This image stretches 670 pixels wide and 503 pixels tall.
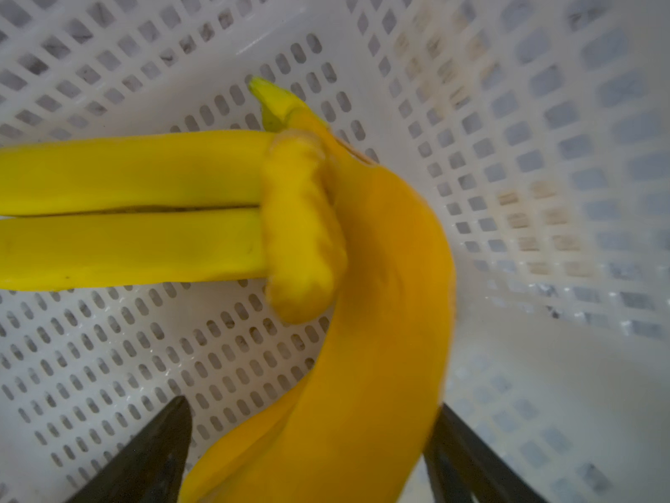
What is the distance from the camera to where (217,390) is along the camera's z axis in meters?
0.16

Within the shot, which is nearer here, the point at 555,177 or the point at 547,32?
the point at 547,32

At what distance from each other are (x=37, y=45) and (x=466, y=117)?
0.16m

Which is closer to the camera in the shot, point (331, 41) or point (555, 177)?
point (555, 177)

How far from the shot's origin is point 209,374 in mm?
161

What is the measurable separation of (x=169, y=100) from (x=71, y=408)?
17.6cm

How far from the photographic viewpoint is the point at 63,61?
9.8 cm

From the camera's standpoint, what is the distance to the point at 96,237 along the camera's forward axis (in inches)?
3.83

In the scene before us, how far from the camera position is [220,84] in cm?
13.0

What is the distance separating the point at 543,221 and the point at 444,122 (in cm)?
5.1

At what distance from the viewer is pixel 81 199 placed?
0.10 meters

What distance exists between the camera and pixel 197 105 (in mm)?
132

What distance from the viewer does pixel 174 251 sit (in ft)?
0.33

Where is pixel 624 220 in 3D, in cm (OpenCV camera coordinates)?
(8.7, -0.9, 9.5)

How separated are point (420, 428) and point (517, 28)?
10.4 cm

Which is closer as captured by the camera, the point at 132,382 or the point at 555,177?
the point at 555,177

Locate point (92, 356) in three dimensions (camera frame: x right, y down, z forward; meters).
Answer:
(-0.142, 0.057, 0.151)
